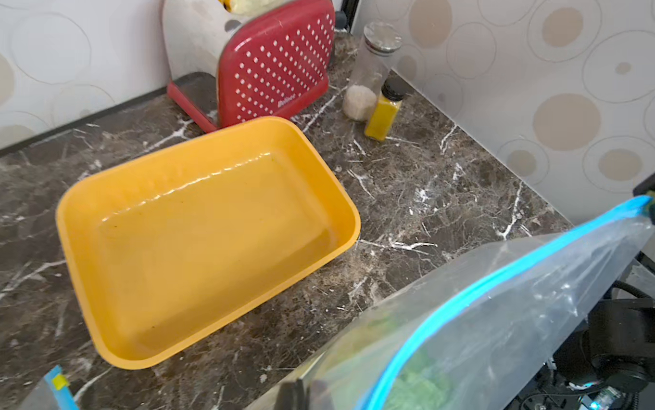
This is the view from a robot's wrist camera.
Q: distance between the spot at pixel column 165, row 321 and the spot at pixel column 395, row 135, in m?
0.518
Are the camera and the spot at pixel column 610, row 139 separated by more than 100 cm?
No.
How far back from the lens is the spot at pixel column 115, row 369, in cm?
36.3
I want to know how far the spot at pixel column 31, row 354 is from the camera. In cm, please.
34.9
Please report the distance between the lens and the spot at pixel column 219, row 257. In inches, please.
18.0
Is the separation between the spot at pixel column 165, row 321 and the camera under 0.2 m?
No.
